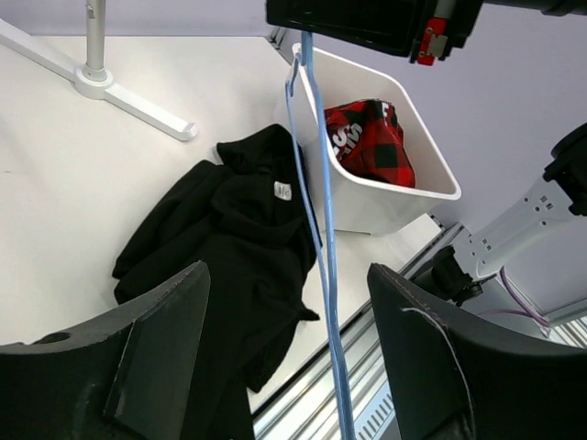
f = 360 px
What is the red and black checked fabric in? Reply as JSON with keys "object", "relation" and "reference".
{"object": "red and black checked fabric", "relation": "in", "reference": "white bin"}
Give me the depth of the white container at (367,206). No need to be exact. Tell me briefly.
Looking through the camera, the white container at (367,206) is about 23 inches away.
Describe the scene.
A wrist or gripper camera looks down at a pale table with a crumpled black garment on it. A light blue hanger runs down the middle of the view, and a white bin holding red and black checked fabric stands near the table's edge. Dark gripper fingers show at the bottom, and parts of robotic equipment are visible at the top and right.
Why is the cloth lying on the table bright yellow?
The cloth lying on the table is black, not yellow.
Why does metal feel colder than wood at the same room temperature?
Metal conducts heat away from your skin faster than wood does, so it feels colder.
